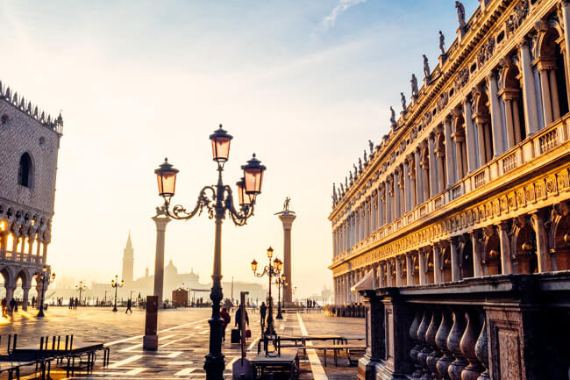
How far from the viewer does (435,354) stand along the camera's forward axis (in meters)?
4.84

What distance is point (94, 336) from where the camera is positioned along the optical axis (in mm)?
21266

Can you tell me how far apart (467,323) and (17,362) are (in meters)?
10.1

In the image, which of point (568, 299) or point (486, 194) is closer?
point (568, 299)

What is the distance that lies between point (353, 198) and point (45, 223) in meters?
36.6

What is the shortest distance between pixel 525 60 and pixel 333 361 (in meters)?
11.8

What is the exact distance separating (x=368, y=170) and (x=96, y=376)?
34286 mm

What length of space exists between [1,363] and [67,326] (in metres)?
17.6

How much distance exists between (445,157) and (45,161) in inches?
1963

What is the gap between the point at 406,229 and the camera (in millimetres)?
30094

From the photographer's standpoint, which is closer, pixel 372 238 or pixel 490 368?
pixel 490 368

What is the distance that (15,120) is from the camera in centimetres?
5350

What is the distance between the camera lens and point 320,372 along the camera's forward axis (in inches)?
485

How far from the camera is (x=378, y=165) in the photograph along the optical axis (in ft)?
132

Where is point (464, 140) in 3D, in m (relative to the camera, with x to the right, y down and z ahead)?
(8.53, -2.34, 23.88)

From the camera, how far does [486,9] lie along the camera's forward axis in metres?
19.3

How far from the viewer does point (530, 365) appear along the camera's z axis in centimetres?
301

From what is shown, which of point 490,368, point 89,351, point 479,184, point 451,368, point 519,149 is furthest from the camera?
point 479,184

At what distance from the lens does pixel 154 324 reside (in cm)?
1698

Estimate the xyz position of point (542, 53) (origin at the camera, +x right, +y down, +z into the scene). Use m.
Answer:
(8.36, -4.44, 16.30)

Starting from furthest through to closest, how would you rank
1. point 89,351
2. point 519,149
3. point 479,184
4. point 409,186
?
point 409,186, point 479,184, point 519,149, point 89,351

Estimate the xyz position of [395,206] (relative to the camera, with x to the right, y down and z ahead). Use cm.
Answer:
(771, 116, 3488)

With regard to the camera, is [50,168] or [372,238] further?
[50,168]
